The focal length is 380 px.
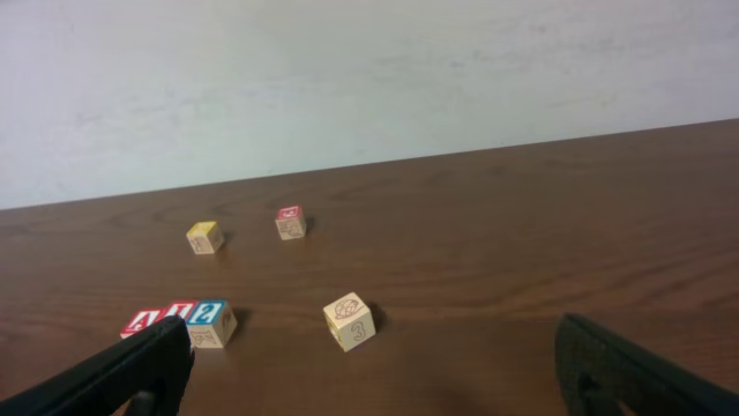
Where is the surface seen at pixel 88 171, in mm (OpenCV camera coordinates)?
(-545, -68, 728)

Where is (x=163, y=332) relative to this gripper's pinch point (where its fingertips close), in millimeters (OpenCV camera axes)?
(-47, -5, -8)

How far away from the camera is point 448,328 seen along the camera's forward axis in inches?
12.17

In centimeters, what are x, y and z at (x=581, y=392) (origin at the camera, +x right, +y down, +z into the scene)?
(4.7, 4.0, 8.0)

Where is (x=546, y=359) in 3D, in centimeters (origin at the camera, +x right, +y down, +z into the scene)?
(13.1, 11.1, 26.9)

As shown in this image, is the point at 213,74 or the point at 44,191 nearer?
the point at 213,74

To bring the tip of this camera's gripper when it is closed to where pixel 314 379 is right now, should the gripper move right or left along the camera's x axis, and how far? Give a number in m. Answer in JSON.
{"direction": "left", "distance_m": 0.040}

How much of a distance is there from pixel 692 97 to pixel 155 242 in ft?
2.63

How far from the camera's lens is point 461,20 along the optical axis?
0.53m

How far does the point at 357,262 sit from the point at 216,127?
1.321 ft

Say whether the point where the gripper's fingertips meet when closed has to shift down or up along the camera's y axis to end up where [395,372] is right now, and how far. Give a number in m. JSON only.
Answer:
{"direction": "down", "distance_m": 0.091}

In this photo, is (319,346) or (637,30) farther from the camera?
(637,30)

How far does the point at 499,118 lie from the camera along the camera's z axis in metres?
0.59

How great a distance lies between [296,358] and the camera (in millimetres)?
311

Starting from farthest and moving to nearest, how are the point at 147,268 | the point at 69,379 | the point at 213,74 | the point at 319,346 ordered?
the point at 213,74 → the point at 147,268 → the point at 319,346 → the point at 69,379

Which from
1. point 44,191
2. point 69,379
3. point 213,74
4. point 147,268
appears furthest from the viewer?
point 44,191

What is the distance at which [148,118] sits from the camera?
25.91 inches

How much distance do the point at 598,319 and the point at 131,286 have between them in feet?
1.60

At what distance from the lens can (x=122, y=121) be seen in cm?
66.8

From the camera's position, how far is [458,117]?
1.947 feet

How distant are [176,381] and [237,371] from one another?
244 mm

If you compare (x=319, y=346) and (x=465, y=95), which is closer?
(x=319, y=346)

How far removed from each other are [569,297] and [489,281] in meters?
0.07

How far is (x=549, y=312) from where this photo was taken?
305mm

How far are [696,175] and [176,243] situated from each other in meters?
0.66

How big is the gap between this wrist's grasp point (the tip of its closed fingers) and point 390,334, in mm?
233

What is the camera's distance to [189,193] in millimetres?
662
